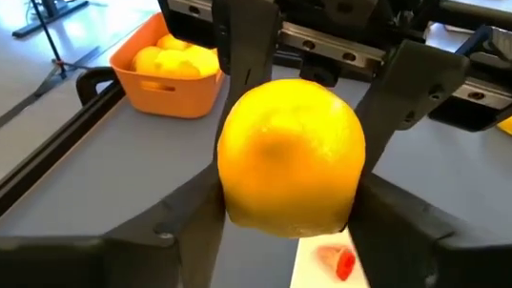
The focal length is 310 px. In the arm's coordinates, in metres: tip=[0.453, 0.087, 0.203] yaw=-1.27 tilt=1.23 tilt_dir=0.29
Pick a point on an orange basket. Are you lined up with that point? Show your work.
Orange basket: pixel (162, 95)
Where the gripper would land if it went straight down: (287, 176)
Error right in the picture ≈ -0.134 m
Error up in the picture ≈ 0.272 m
Picture right, in the arm's axes = (cos(yaw), sin(yaw)) = (cos(-1.27), sin(-1.27)) = (0.296, -0.955)
Picture up, in the arm's axes = (-sin(yaw), cos(yaw)) = (0.955, 0.296)
Move = error right * picture right + error up * picture up = -0.134 * (0.296, -0.955) + 0.272 * (0.955, 0.296) = (0.220, 0.208) m
New position = tip + move = (0.453, 0.087) + (0.220, 0.208) = (0.673, 0.295) m
Distance to move = sqrt(0.220^2 + 0.208^2) = 0.303 m
Lined up (within 0.02 m)? 0.303 >= 0.02, so no
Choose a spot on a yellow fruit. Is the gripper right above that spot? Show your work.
Yellow fruit: pixel (291, 160)
Where the gripper would land if it went straight down: (287, 176)
Error right in the picture ≈ -0.003 m
Error up in the picture ≈ -0.015 m (as if seen from straight overhead; perspective puts the point's pixel above the landing spot)
Picture right, in the arm's axes = (cos(yaw), sin(yaw)) = (cos(-1.27), sin(-1.27)) = (0.296, -0.955)
Picture up, in the arm's axes = (-sin(yaw), cos(yaw)) = (0.955, 0.296)
Move = error right * picture right + error up * picture up = -0.003 * (0.296, -0.955) + (-0.015) * (0.955, 0.296) = (-0.015, -0.002) m
New position = tip + move = (0.453, 0.087) + (-0.015, -0.002) = (0.438, 0.085) m
Distance to move = sqrt((-0.015)^2 + (-0.002)^2) = 0.015 m
Lined up (within 0.02 m)? 0.015 < 0.02, so yes
